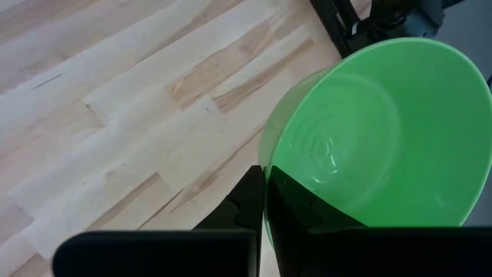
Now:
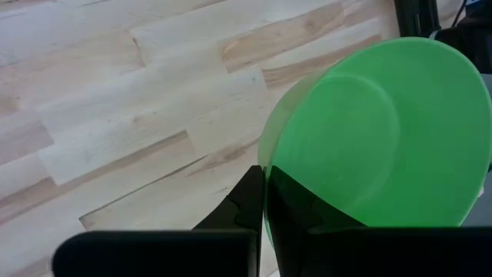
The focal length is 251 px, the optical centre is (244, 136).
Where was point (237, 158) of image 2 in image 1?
[212, 183]
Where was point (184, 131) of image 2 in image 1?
[156, 173]
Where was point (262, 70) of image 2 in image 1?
[212, 99]
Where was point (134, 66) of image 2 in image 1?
[94, 129]
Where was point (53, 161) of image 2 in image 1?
[38, 236]
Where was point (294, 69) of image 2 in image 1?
[241, 90]
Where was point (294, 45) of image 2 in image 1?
[235, 69]
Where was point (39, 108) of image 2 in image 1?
[13, 191]
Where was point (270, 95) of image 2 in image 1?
[227, 118]
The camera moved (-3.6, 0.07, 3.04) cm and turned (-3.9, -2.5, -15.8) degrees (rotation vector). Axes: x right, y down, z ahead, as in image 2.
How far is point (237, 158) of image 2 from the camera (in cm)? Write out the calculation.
In image 1: (212, 183)
Lens distortion: small
With the camera's turn undone = (212, 183) rotated by (3.9, 2.5, 15.8) degrees = (214, 157)
Shift in x = 214 - 237 = -23 px
Pixels from centre = 214 - 244 = -30 px
Depth = (focal length · move right - pixels from centre · move ahead) / shift = (251 · (-3.6) - (-30) · 3.04) / (-23) = (-903.6 - (-91.2)) / (-23) = -812.4 / (-23) = 35.3 cm
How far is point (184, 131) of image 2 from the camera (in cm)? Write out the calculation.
In image 1: (156, 173)
Lens distortion: small
With the camera's turn undone = (156, 173) rotated by (3.9, 2.5, 15.8) degrees = (164, 132)
Shift in x = 164 - 184 = -20 px
Pixels from centre = 164 - 244 = -80 px
Depth = (focal length · move right - pixels from centre · move ahead) / shift = (251 · (-3.6) - (-80) · 3.04) / (-20) = (-903.6 - (-243.2)) / (-20) = -660.4 / (-20) = 33.0 cm
